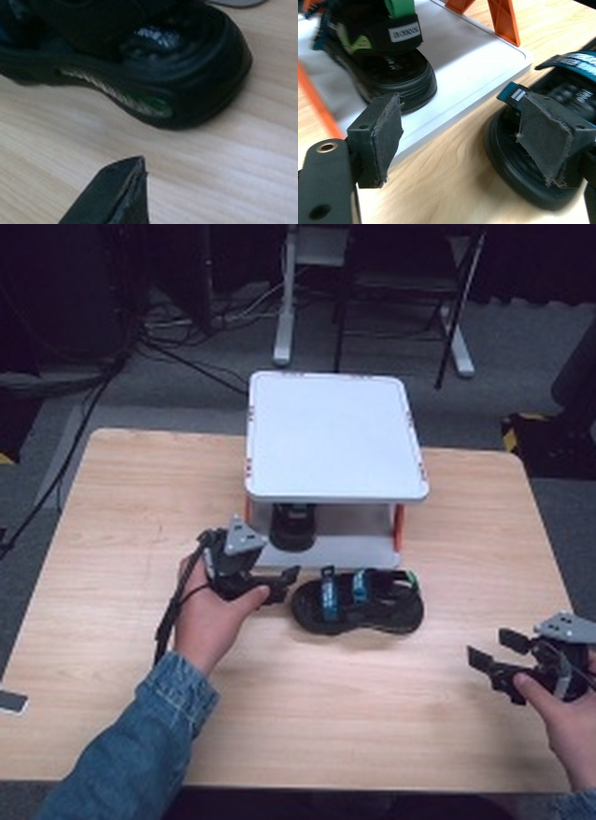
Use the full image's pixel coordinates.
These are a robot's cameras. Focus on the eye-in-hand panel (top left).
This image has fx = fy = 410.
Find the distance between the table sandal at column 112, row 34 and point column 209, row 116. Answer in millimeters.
62

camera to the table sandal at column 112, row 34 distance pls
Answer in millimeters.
193

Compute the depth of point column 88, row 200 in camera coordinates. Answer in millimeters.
82

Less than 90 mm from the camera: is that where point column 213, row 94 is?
No

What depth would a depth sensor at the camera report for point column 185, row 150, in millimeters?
201

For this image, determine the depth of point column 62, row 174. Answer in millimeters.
212

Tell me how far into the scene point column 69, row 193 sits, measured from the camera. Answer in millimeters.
203

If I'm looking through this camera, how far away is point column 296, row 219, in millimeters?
161

